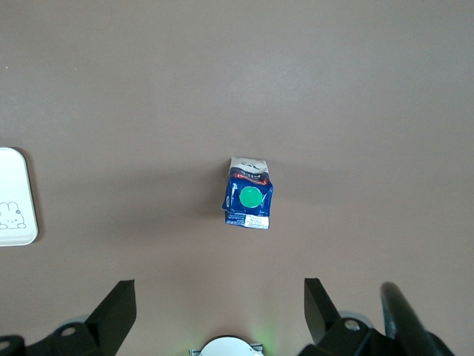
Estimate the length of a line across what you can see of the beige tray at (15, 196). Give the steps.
Actual size ≈ 21.5 cm
Edges: (19, 152), (19, 245)
Size in pixels = 245 - 152 = 93 px
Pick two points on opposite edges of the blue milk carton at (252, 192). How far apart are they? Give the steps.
Actual size ≈ 7.0 cm
Edges: (227, 190), (271, 195)
Size in pixels = sqrt((271 - 227)^2 + (195 - 190)^2) = 44 px
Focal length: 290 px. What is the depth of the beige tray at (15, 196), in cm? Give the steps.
Depth = focal length * actual size / size in pixels = 290 * 21.5 / 93 = 67.0 cm
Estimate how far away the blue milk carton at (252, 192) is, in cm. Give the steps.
Depth = focal length * actual size / size in pixels = 290 * 7.0 / 44 = 46.1 cm
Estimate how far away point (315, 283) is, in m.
0.141
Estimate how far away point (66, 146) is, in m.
0.613
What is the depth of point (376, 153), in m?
0.638
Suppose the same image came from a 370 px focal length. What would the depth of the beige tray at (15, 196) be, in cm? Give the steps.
Depth = focal length * actual size / size in pixels = 370 * 21.5 / 93 = 85.5 cm
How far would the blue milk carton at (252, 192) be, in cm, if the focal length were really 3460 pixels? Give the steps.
Depth = focal length * actual size / size in pixels = 3460 * 7.0 / 44 = 550.5 cm
